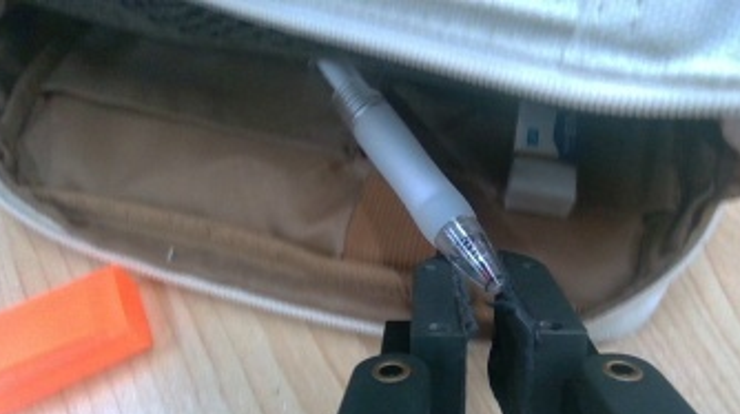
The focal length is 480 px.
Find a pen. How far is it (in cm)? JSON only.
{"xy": [435, 204], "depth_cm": 9.8}
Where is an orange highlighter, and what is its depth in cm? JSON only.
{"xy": [40, 346], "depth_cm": 11.5}
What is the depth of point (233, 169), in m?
0.144
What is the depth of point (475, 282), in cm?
9.6
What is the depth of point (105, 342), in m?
0.119
